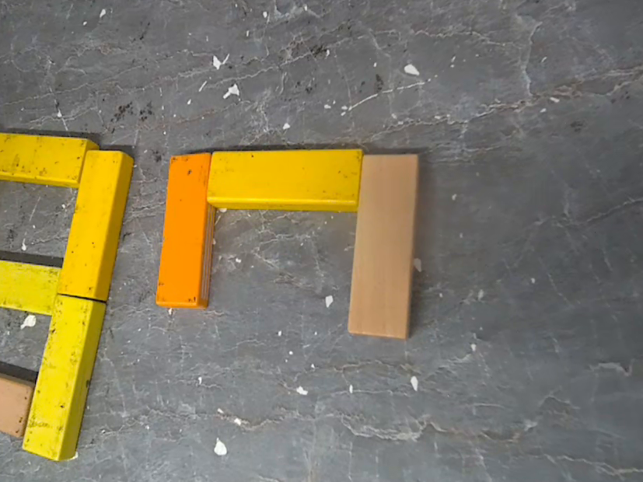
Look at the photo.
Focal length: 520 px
(1) will need to grip the yellow block at <309, 179>, how wide is it
Answer in a sentence.
Solution: In reality, the yellow block at <309, 179> is 32 mm wide.
(2) Depth to the yellow block at <309, 179>, please. Answer in a sentence.
Solution: From the viewpoint of this photo, the yellow block at <309, 179> is 291 mm away.
(3) Not the pixel distance, the real one: how far is the yellow block at <309, 179> from the orange block at <190, 214>? Answer in a sentence.
Solution: distance from the yellow block at <309, 179> to the orange block at <190, 214> is roughly 75 mm
(4) Estimate the actual length of the yellow block at <309, 179>. Answer in a sentence.
Solution: The estimate for the length of the yellow block at <309, 179> is 90 mm.
